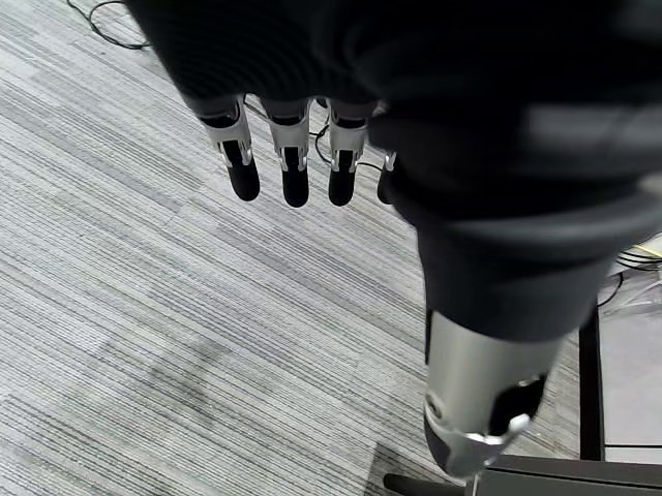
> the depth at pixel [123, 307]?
about 53.9 cm
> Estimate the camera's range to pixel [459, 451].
about 9.8 cm
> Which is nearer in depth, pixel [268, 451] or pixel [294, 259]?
pixel [268, 451]
